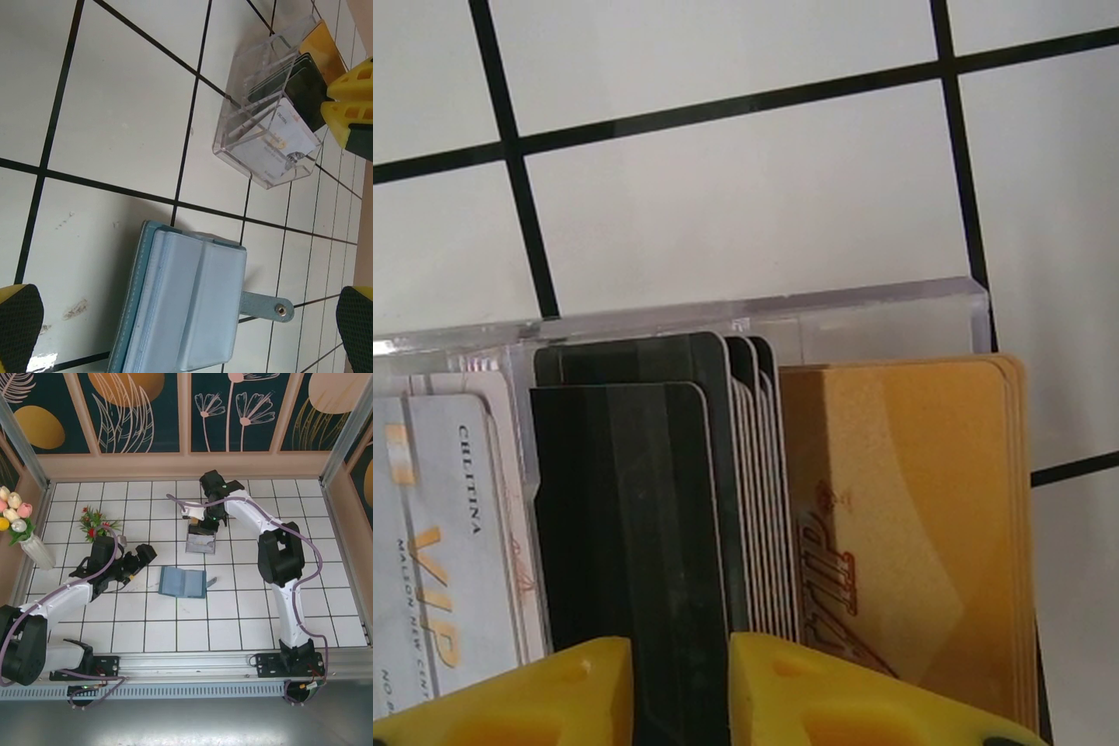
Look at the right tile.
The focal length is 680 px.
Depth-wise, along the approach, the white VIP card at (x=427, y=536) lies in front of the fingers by two centimetres.
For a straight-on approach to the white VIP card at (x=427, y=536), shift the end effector four centimetres left and one centimetre up.
